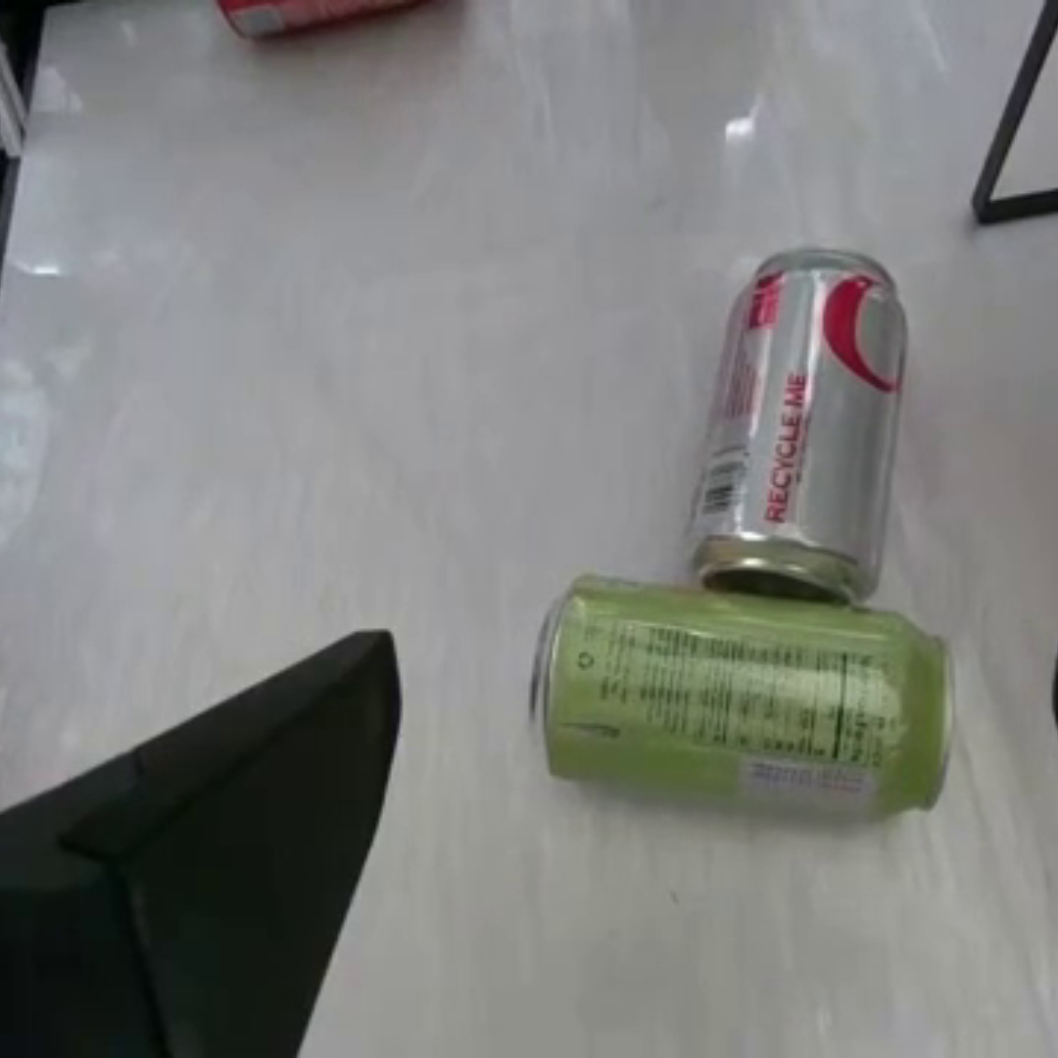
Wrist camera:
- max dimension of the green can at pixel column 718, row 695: 12.1 cm
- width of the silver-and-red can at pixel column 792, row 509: 6.0 cm
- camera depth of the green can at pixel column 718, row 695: 27.5 cm
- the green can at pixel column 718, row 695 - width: 5.9 cm
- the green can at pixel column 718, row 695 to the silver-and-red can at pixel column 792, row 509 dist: 6.2 cm
